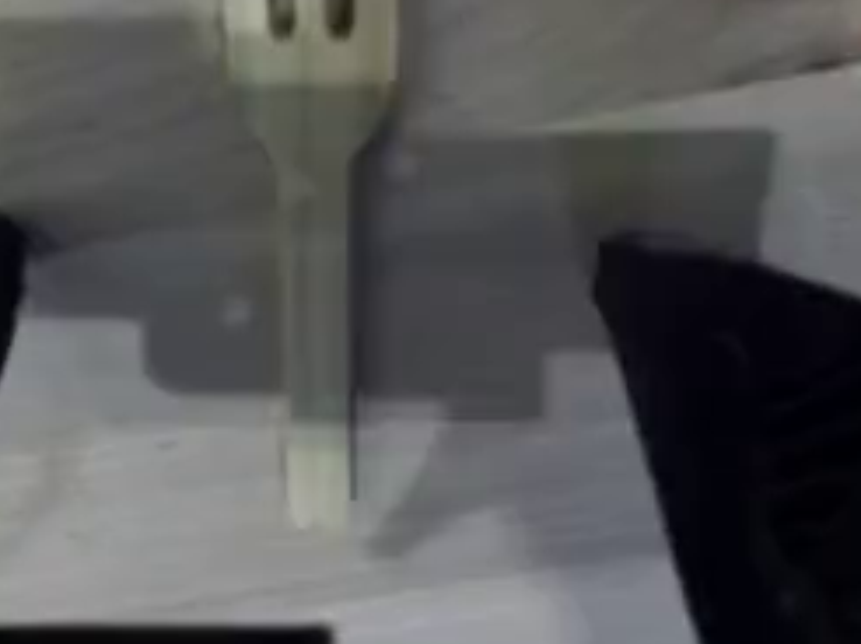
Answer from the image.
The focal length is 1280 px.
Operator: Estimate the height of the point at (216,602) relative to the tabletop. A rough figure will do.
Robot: 0 cm.
